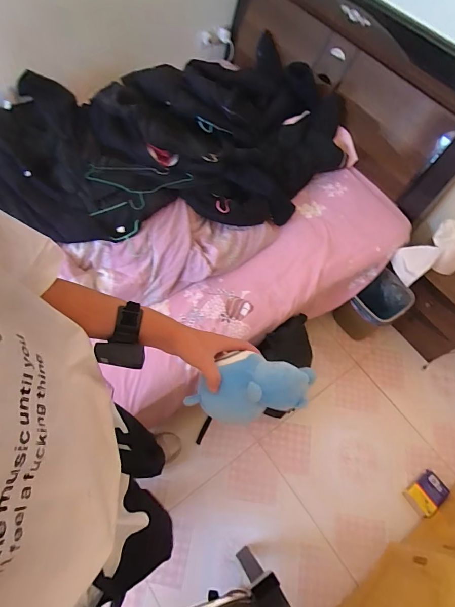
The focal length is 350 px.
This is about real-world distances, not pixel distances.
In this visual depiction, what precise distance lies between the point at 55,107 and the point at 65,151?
0.276 meters

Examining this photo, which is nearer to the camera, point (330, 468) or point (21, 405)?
point (21, 405)

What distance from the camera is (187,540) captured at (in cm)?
125.6

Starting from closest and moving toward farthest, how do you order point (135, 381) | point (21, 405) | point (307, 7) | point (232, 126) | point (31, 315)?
point (21, 405) → point (31, 315) → point (135, 381) → point (232, 126) → point (307, 7)

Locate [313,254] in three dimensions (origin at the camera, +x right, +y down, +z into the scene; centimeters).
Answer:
(34.0, -19.5, 137.2)

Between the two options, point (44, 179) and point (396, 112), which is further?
point (396, 112)

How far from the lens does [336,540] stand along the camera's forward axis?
1.294 metres

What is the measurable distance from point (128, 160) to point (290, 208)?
0.652 meters

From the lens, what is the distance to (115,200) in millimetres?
1207

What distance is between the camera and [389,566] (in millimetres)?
1091

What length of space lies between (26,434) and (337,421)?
139.8cm

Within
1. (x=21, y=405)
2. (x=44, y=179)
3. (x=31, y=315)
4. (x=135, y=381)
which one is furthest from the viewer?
(x=44, y=179)

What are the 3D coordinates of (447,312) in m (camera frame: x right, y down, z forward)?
(0.895, 0.038, 1.415)

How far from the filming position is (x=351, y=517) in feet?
4.417

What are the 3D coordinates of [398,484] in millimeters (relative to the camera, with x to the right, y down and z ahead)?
(681, 719, 1387)

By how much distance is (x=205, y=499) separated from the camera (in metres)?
1.340

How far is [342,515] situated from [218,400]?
1.155m

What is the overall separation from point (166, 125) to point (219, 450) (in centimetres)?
126.3

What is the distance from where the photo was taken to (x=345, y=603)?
3.849 feet

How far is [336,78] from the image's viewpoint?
1615mm

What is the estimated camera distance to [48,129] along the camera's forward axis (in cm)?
126.6

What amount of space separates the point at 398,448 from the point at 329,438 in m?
0.285

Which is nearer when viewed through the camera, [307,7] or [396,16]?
[396,16]
